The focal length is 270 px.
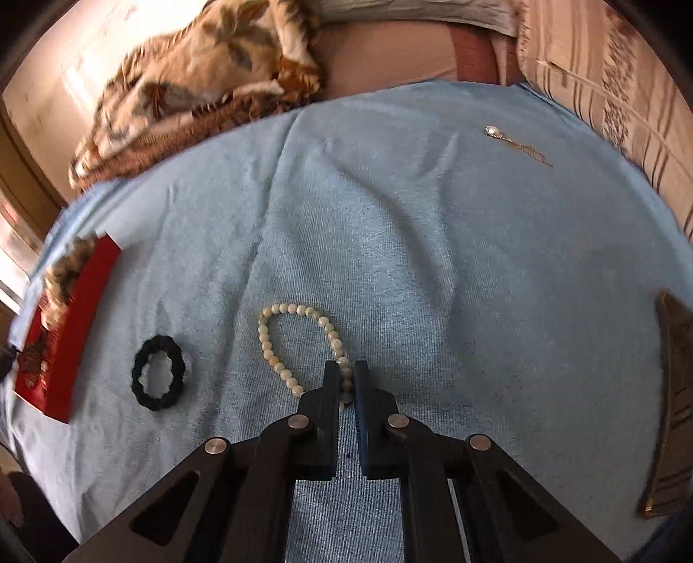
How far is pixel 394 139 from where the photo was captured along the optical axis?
0.763ft

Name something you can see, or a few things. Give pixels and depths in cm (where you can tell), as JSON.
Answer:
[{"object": "blue cloth", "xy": [433, 259], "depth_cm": 15.1}, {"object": "pale bead bracelet", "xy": [266, 338]}, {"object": "thin chain", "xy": [494, 130]}, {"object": "black ring-shaped band", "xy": [159, 380]}]

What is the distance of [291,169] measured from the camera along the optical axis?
240 mm

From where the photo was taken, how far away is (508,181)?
0.174 meters

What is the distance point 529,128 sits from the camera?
216mm

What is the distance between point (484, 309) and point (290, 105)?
0.451 meters

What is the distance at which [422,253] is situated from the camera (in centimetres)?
15.4

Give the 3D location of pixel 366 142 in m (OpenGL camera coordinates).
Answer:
(0.025, 0.161, -0.239)

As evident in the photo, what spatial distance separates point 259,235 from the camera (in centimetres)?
19.7

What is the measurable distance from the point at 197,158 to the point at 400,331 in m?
0.416

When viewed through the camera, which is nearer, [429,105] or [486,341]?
[486,341]

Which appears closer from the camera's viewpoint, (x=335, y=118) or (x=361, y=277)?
(x=361, y=277)

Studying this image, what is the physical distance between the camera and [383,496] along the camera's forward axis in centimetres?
9.2

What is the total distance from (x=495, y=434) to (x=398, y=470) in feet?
0.207

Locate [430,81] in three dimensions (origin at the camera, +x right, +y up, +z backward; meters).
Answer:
(0.160, 0.396, -0.342)

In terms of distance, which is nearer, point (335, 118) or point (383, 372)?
point (383, 372)

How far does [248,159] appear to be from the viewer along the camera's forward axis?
279 mm

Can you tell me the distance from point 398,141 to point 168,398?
0.293 metres
